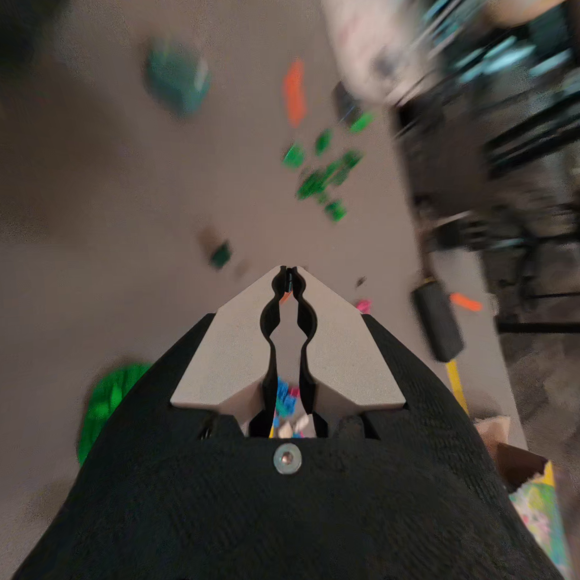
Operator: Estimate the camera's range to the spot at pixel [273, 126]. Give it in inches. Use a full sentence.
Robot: As far as I can tell, the spot at pixel [273, 126] is 13.0 inches from the camera.
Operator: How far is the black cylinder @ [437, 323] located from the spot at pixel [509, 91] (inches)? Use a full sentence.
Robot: The real-world distance between the black cylinder @ [437, 323] and the spot at pixel [509, 91] is approximately 131.3 inches.
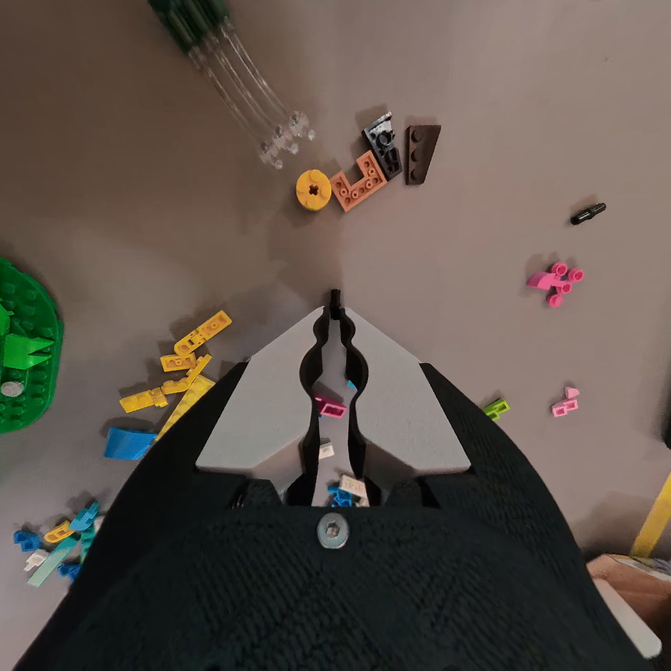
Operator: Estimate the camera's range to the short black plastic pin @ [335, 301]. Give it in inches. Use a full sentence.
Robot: As far as I can tell, the short black plastic pin @ [335, 301] is 5.8 inches from the camera.
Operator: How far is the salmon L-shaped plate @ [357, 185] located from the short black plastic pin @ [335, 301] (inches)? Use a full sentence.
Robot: The real-world distance between the salmon L-shaped plate @ [357, 185] and the short black plastic pin @ [335, 301] is approximately 2.2 inches.
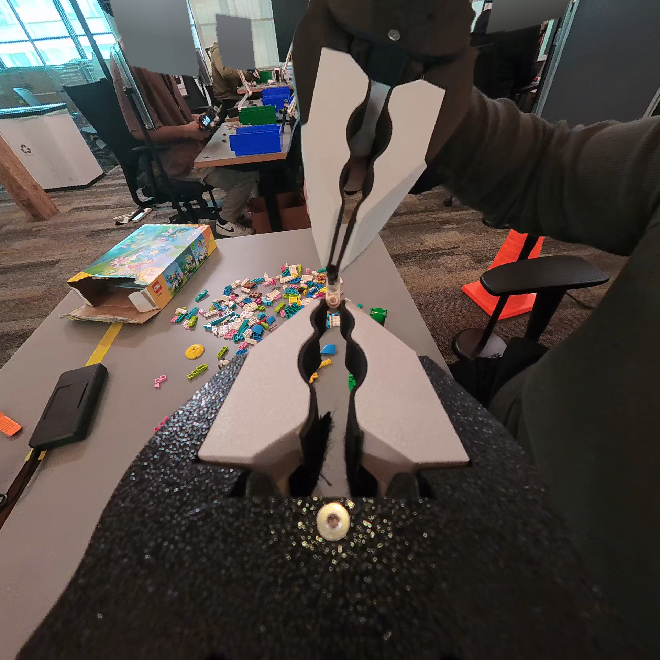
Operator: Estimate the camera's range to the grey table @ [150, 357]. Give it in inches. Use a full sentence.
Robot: As far as I can tell, the grey table @ [150, 357] is 19.1 inches from the camera.
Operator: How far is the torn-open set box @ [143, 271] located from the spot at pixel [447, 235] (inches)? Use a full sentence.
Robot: The real-world distance between the torn-open set box @ [143, 271] and the spot at pixel [447, 235] is approximately 80.1 inches.
